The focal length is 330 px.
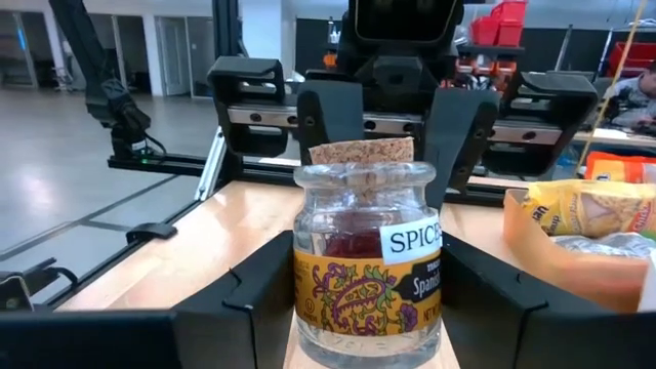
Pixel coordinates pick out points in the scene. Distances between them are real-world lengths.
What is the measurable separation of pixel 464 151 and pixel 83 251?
7.459 ft

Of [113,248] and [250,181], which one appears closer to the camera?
[250,181]

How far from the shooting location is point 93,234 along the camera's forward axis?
2.046 meters

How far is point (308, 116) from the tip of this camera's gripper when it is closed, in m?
0.072

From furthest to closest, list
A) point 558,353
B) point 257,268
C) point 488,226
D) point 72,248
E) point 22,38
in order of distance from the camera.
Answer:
1. point 22,38
2. point 72,248
3. point 488,226
4. point 257,268
5. point 558,353

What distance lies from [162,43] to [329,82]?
5.452 meters

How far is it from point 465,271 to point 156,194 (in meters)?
2.969

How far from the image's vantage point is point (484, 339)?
0.072 metres

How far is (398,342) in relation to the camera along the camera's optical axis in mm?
82

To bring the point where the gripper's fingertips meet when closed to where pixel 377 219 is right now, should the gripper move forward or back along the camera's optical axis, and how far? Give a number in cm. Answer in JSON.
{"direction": "back", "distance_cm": 2.7}

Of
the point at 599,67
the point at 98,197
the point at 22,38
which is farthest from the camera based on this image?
the point at 22,38

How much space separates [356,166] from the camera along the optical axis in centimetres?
8.5

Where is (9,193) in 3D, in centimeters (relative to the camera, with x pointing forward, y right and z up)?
(254.2, -247.2, -5.6)

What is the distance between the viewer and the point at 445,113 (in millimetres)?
147

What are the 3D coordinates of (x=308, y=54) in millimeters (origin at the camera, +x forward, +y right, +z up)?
(3655, -240, 1445)

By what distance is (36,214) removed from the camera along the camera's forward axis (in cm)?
225.2

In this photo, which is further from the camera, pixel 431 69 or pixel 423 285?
pixel 431 69

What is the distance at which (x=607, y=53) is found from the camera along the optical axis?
343.2 cm

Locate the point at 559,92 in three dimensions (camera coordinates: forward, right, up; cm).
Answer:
(15.0, 10.4, 4.2)

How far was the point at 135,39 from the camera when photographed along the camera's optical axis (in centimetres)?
462.3

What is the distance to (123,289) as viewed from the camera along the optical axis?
1.121ft

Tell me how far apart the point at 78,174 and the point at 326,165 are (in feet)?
12.123

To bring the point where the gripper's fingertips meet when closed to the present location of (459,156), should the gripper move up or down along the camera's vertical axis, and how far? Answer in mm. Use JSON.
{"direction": "up", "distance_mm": 33}

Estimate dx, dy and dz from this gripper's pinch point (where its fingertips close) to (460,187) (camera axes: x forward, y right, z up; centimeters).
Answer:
(7.1, 6.1, 1.8)

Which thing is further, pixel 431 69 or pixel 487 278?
pixel 431 69

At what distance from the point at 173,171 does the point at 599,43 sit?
443.6 cm

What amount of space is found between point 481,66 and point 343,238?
6.998 feet
